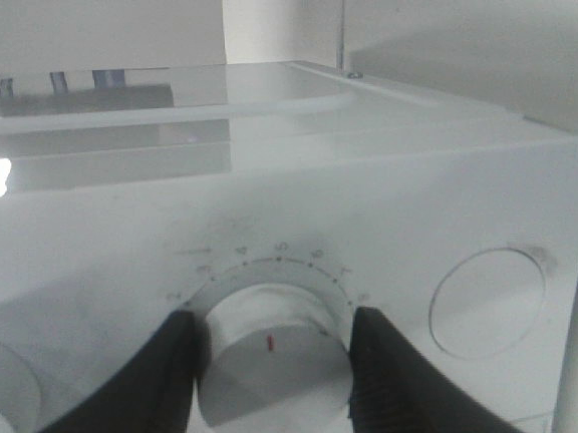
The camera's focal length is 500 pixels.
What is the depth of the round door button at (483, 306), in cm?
13.8
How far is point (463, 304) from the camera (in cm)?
13.8
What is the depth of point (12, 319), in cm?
11.1
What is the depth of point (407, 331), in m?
0.138
